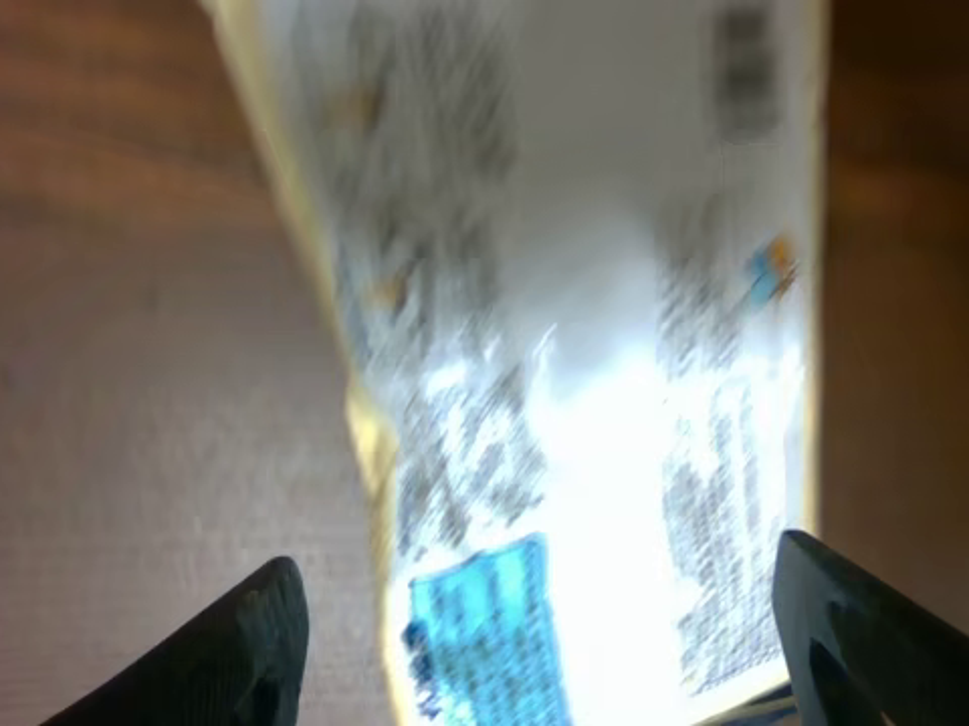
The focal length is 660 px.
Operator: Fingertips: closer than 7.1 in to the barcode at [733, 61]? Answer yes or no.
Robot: yes
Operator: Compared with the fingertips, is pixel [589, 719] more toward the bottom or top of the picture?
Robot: bottom
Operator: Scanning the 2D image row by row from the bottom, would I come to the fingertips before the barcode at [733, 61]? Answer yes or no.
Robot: yes
